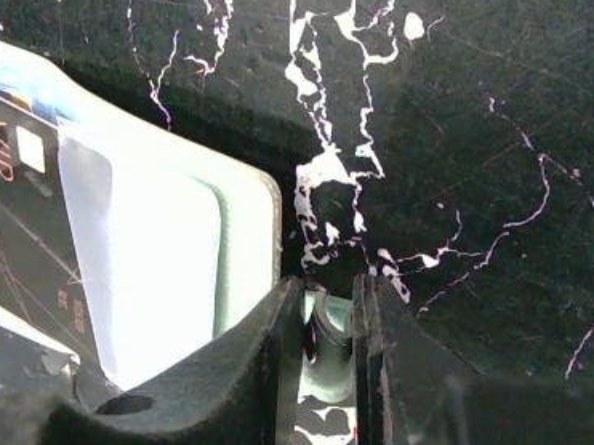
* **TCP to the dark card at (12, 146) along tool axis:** 4 cm
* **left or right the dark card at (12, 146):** Left
